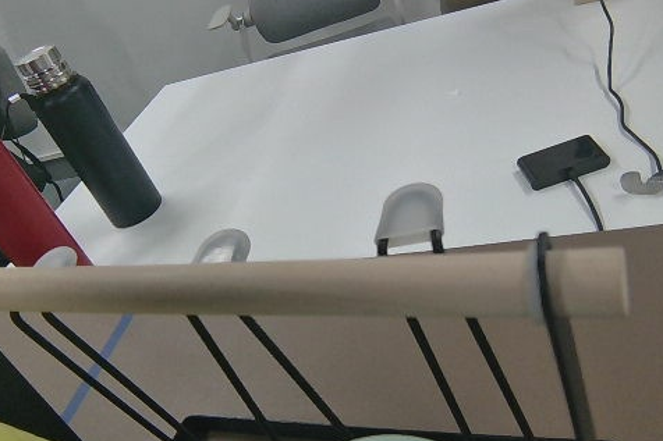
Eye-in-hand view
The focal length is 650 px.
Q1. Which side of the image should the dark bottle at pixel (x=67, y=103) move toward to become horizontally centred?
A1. right

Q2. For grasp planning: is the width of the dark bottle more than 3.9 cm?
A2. yes

